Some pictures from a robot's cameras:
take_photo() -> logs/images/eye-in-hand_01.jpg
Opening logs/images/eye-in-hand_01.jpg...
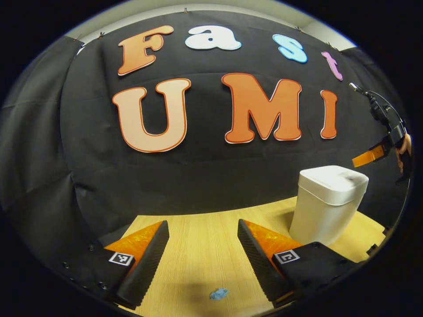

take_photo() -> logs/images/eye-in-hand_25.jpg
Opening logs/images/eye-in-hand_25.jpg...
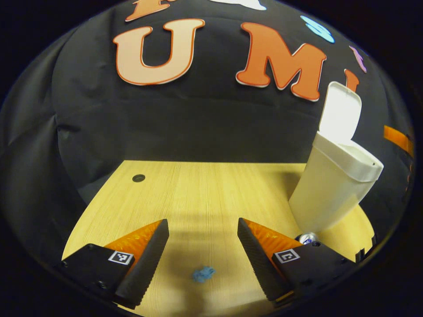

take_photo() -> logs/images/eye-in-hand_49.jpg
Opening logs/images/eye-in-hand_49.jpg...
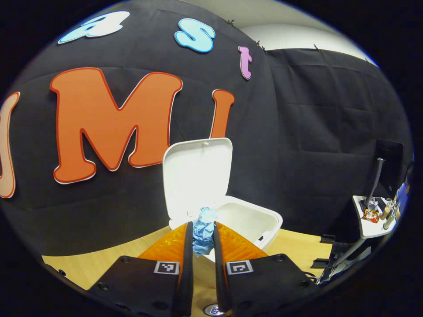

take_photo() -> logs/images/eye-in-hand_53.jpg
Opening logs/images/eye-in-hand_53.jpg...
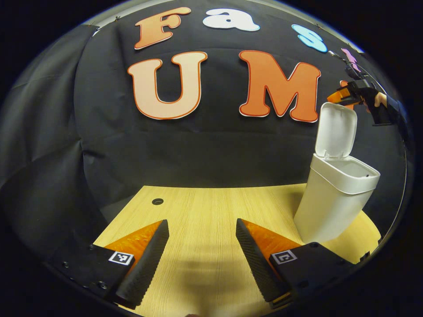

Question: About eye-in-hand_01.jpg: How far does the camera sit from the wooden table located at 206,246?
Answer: 404 mm.

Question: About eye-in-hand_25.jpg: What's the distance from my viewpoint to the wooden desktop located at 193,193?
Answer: 432 mm.

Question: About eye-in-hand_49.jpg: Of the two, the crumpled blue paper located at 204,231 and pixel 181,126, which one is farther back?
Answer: Pixel 181,126.

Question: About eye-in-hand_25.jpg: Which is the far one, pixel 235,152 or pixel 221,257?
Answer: Pixel 235,152.

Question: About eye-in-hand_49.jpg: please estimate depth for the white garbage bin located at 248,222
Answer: 349 mm.

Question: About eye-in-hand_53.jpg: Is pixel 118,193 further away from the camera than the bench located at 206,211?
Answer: Yes.

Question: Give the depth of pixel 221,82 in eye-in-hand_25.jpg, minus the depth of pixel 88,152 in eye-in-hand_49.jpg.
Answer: 172 mm.

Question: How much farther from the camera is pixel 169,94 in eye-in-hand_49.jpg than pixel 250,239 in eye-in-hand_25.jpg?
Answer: 270 mm.

